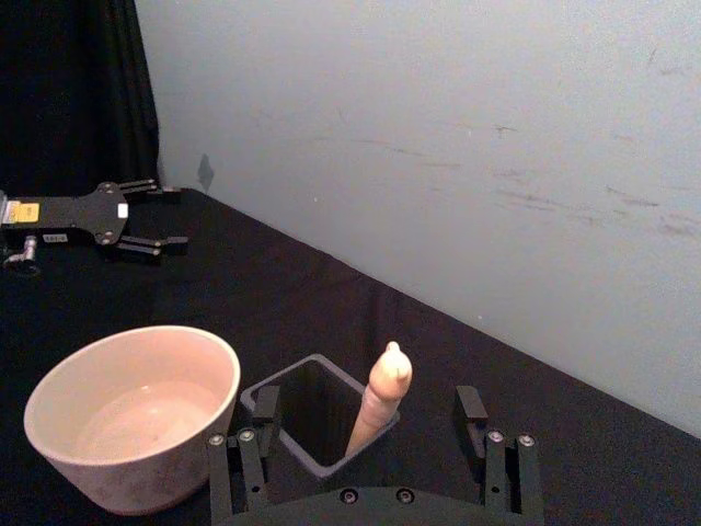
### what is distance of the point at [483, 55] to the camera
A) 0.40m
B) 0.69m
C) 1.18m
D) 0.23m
A

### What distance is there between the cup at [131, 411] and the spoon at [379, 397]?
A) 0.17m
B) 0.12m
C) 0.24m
C

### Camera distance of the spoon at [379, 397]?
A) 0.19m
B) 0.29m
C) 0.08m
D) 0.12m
A

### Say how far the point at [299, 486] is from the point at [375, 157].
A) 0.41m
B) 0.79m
A

